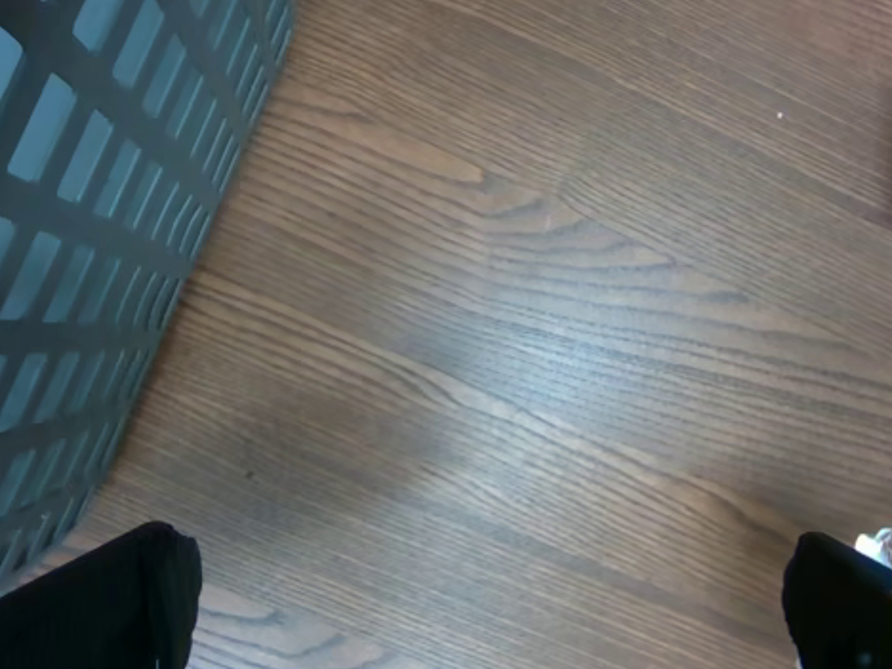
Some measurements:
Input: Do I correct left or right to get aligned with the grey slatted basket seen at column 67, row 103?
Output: left
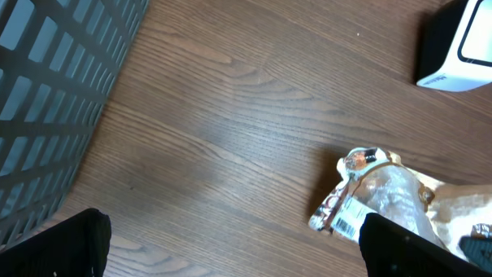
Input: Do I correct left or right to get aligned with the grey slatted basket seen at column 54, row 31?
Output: left
